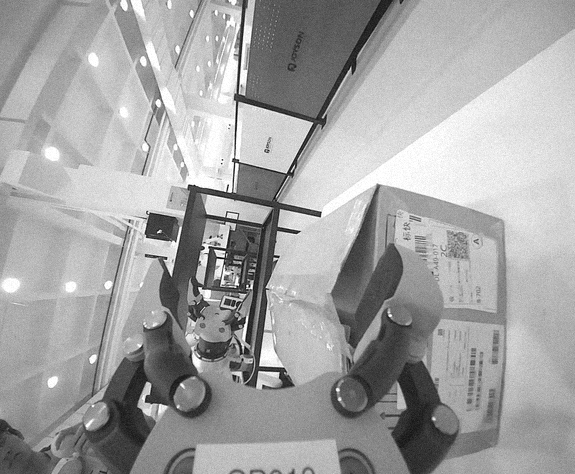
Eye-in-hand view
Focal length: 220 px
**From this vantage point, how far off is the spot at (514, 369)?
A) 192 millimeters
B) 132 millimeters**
A

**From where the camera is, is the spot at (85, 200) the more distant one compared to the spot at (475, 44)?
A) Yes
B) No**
A

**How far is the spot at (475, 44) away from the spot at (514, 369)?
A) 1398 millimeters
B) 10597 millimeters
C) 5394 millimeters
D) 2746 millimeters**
A

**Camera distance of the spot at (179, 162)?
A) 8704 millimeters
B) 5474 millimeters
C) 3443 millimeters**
B

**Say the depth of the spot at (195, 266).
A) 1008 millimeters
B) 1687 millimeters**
A

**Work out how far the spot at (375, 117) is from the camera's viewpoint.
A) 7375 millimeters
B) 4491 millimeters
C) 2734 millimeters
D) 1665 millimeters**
D

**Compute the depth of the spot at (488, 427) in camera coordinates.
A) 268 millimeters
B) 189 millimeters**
B

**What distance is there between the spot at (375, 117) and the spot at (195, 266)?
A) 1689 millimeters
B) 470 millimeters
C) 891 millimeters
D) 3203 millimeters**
A

